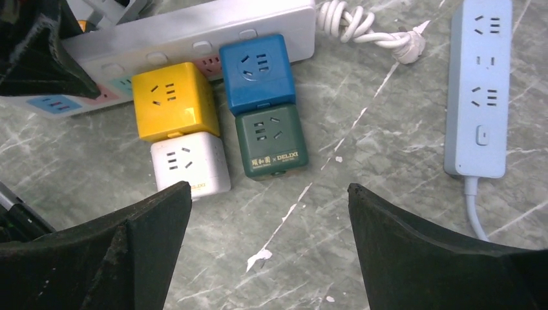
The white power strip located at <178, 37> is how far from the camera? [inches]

approx. 9.1 in

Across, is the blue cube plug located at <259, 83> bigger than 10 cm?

no

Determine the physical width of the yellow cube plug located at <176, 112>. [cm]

approx. 6.9 cm

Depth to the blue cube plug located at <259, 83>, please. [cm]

approx. 24.1 cm

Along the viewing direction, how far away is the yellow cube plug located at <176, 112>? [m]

approx. 0.244 m

